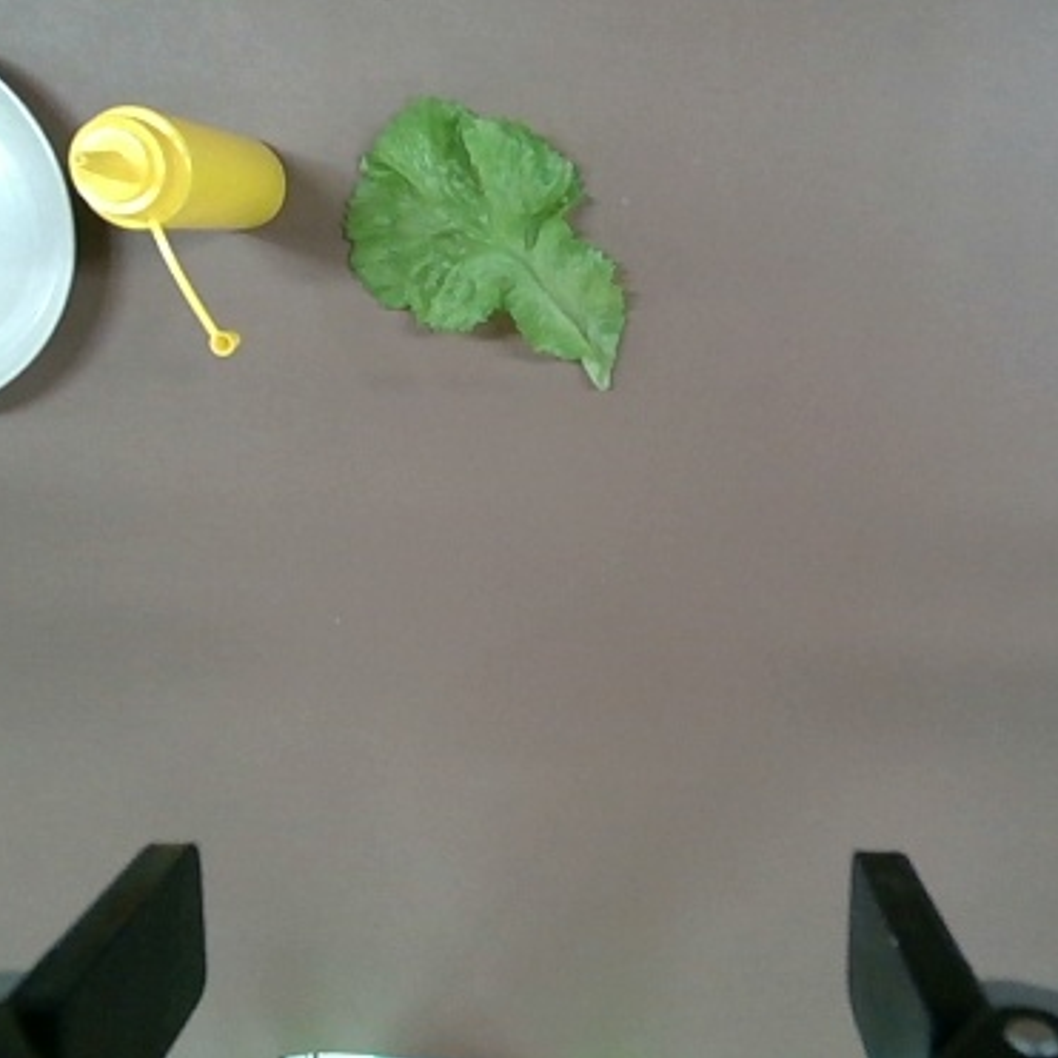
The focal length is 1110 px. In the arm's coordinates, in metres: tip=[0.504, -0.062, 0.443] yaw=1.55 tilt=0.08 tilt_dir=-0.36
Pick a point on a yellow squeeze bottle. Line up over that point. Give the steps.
Yellow squeeze bottle: pixel (181, 169)
Spot straight below the gripper: (602, 426)
Offset right in the image ≈ -0.164 m
Offset up in the image ≈ 0.128 m
Image right, in the arm's axes = (cos(yaw), sin(yaw)) = (cos(1.55), sin(1.55)) = (0.021, 1.000)
Image up, in the arm's axes = (-sin(yaw), cos(yaw)) = (-1.000, 0.021)
Move = offset right · image right + offset up · image up = -0.164 · (0.021, 1.000) + 0.128 · (-1.000, 0.021) = (-0.131, -0.161) m
Target = tip + move = (0.504, -0.062) + (-0.131, -0.161) = (0.373, -0.223) m
Length of the move = √((-0.131)² + (-0.161)²) = 0.208 m
Lined up to begin with (within 0.02 m)? 0.208 ≥ 0.02, so no
